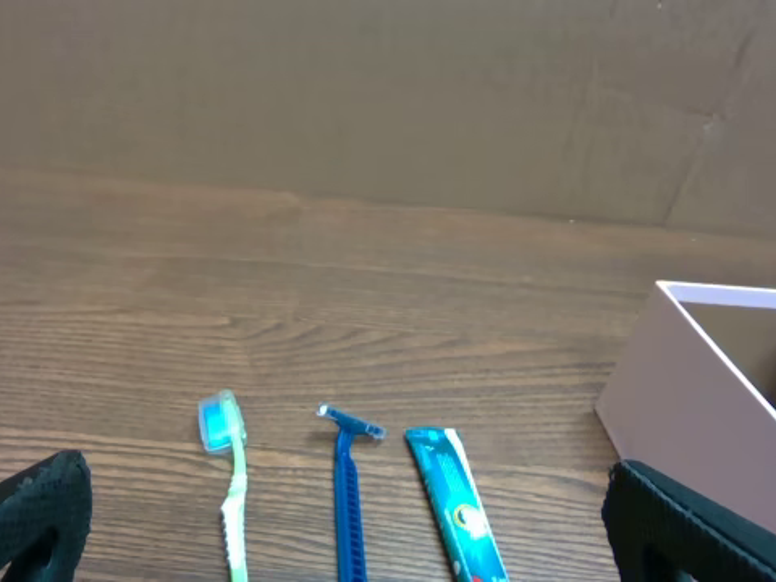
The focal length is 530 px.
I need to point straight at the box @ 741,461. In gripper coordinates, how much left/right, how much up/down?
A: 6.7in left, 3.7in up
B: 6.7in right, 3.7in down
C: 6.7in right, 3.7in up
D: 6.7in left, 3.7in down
B
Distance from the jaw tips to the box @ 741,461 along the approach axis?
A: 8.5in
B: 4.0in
B
